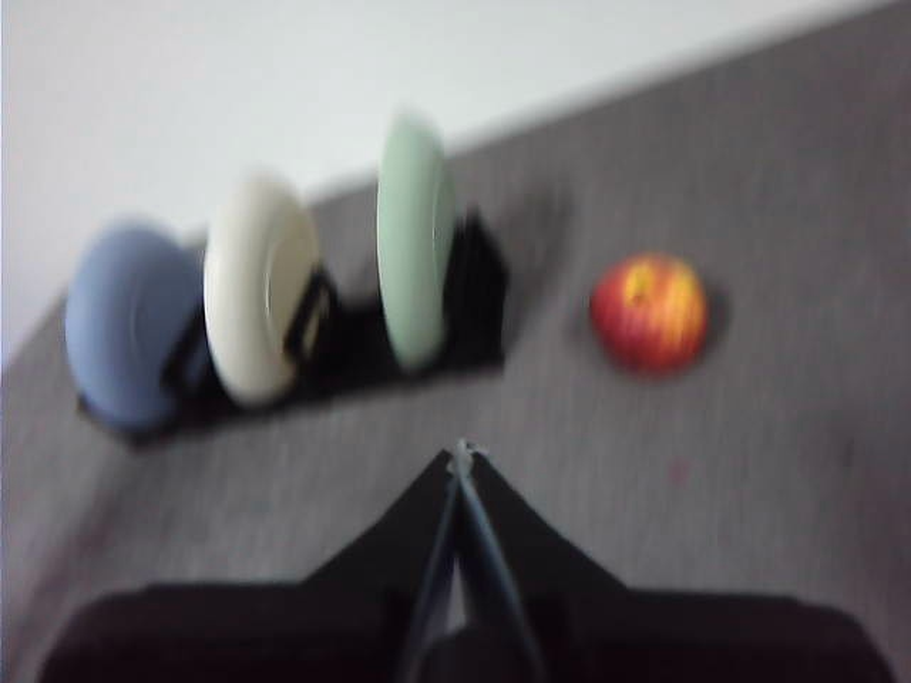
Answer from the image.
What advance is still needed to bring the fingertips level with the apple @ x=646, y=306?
Approximately 275 millimetres
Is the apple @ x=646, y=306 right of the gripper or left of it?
Right
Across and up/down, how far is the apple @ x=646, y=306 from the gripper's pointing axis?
Right 111 millimetres and down 53 millimetres
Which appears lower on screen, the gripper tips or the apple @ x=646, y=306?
The gripper tips
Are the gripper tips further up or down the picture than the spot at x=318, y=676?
Up
